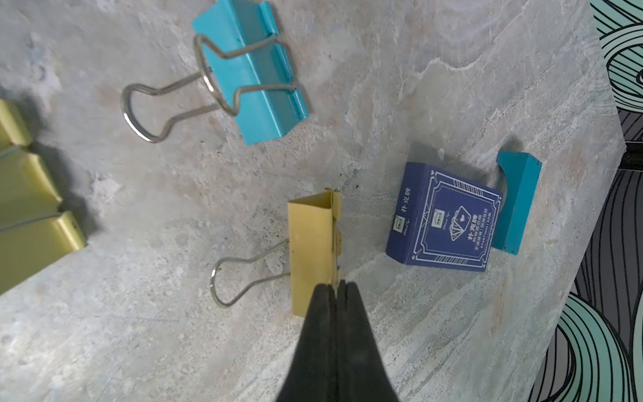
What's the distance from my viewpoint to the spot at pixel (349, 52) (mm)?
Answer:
157
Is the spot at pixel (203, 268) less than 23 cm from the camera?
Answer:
Yes.
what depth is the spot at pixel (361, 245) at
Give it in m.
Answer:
0.179
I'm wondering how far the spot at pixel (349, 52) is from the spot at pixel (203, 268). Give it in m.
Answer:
0.130
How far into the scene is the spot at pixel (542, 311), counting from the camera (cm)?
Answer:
33.1
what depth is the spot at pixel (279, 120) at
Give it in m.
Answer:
0.121
